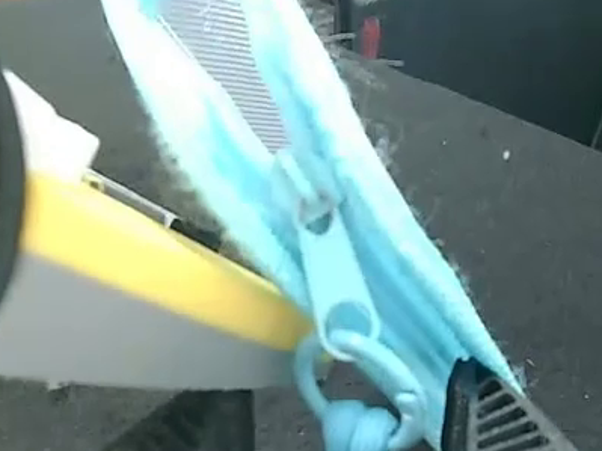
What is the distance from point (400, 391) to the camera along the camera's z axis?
11.8 centimetres

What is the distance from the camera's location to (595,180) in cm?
40.8

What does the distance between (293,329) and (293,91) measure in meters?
0.040

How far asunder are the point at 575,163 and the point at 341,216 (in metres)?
0.351

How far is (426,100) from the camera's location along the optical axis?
478 millimetres

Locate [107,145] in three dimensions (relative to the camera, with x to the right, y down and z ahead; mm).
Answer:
(-117, -48, 419)

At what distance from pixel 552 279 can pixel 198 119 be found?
0.889 ft

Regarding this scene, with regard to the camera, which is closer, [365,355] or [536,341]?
[365,355]

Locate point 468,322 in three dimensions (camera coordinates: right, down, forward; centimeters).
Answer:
(3.1, 1.8, 12.5)

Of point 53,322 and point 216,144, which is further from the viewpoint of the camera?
point 216,144

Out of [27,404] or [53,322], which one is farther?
[27,404]

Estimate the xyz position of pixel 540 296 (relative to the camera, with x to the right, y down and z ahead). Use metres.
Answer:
(0.116, 0.034, 0.328)

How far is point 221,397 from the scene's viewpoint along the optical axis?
0.372ft

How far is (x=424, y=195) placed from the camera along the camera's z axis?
1.280ft

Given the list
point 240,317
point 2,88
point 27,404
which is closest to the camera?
point 2,88

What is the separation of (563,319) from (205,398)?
24.7 cm

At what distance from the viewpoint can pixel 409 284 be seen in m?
0.121

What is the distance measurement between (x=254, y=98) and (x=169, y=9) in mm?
19

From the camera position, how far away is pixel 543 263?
1.140ft

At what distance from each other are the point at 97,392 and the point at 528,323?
0.632 feet

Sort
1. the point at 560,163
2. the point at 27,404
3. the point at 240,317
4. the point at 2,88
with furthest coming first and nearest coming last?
the point at 560,163
the point at 27,404
the point at 240,317
the point at 2,88

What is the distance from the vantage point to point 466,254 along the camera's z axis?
0.350m

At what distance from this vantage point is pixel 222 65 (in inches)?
4.52
